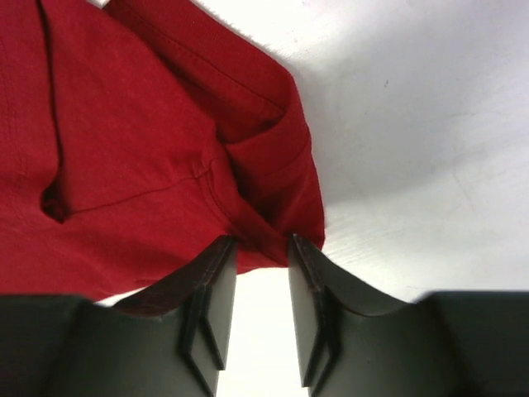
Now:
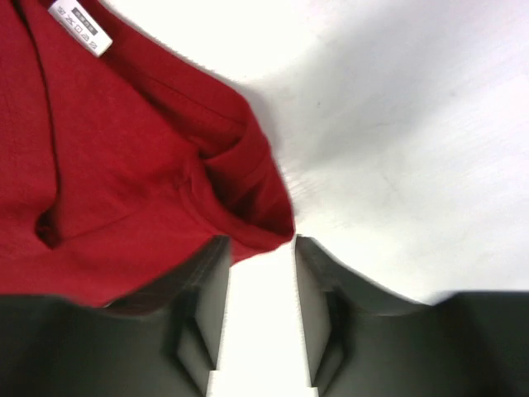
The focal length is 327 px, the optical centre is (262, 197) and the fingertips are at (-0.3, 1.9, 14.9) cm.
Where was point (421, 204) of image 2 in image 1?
[498, 216]
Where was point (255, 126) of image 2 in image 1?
[298, 108]
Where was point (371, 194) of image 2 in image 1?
[436, 200]
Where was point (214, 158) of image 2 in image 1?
[239, 143]
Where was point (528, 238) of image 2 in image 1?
out of view
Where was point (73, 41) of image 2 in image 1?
out of view
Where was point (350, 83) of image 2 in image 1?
[432, 58]
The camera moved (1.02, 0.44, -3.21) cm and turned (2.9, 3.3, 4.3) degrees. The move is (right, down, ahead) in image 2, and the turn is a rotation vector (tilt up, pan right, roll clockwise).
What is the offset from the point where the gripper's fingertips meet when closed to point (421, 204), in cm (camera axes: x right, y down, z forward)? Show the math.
Match in image 1: (498, 216)
Lens distortion: small
Corrected for the turn = (498, 216) rotated by (-2.9, -3.3, -4.3) degrees = (472, 215)
Disparity in x = 472 − 421 = 51 px
Pixels from centre = 472 − 262 = 210 px
Depth = (focal length × move right − pixels from centre × move ahead) ÷ disparity = (327 × 1.02 − 210 × (-3.21)) ÷ 51 = (333.54 − (-674.1)) ÷ 51 = 1007.64 ÷ 51 = 19.8 cm
Right of the camera = (x − centre x) × depth ÷ focal length = (421 − 262) × 19.8 ÷ 327 = 9.6 cm
Down from the camera = (y − centre y) × depth ÷ focal length = (204 − 197) × 19.8 ÷ 327 = 0.4 cm
From the fingertips = (right, down, depth) − fingertips = (9.6, 0.4, 19.8) − (-0.3, 1.9, 14.9) = (9.9, -1.5, 4.9) cm
If I closed now, would that point be between the fingertips? no
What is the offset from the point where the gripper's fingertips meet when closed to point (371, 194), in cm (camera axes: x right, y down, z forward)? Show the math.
Match in image 1: (436, 200)
Lens distortion: small
Corrected for the turn = (436, 200) rotated by (-2.9, -3.3, -4.3) degrees = (413, 204)
Disparity in x = 413 − 371 = 42 px
Pixels from centre = 413 − 262 = 151 px
Depth = (focal length × move right − pixels from centre × move ahead) ÷ disparity = (327 × 1.02 − 151 × (-3.21)) ÷ 42 = (333.54 − (-484.71)) ÷ 42 = 818.25 ÷ 42 = 19.5 cm
Right of the camera = (x − centre x) × depth ÷ focal length = (371 − 262) × 19.5 ÷ 327 = 6.5 cm
Down from the camera = (y − centre y) × depth ÷ focal length = (194 − 197) × 19.5 ÷ 327 = -0.2 cm
From the fingertips = (right, down, depth) − fingertips = (6.5, -0.2, 19.5) − (-0.3, 1.9, 14.9) = (6.8, -2.1, 4.6) cm
If I closed now, would that point be between the fingertips? no
